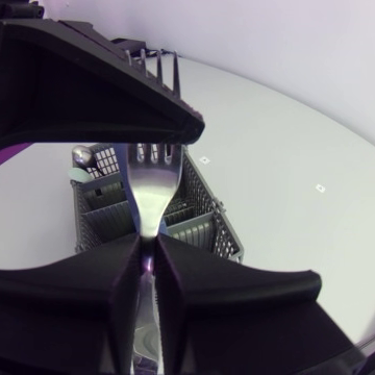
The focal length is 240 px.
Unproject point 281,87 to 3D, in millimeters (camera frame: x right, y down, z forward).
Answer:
(292, -289, 627)

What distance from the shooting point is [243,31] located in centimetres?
59.3

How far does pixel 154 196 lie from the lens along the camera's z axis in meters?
0.110

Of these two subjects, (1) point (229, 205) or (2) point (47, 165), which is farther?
(2) point (47, 165)

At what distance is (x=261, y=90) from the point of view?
63.8 centimetres

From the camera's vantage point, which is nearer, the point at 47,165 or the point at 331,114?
the point at 47,165

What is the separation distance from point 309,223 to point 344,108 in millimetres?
375

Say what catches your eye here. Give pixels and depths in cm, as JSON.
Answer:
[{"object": "basket", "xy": [204, 221], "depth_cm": 25.1}]

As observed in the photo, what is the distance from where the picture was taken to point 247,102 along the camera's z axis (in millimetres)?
592

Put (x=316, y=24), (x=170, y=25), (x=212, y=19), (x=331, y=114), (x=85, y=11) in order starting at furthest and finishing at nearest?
(x=85, y=11)
(x=170, y=25)
(x=212, y=19)
(x=331, y=114)
(x=316, y=24)

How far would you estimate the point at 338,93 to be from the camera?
1.634ft

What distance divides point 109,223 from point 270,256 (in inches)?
9.04

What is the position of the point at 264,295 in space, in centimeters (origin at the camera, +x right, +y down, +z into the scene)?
(1.6, 2.1, 4.2)

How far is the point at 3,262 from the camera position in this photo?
31.4 centimetres

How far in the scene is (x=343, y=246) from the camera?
32.0cm

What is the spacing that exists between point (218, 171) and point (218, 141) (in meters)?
0.088

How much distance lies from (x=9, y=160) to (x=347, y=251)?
773mm

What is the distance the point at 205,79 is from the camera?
2.270 feet
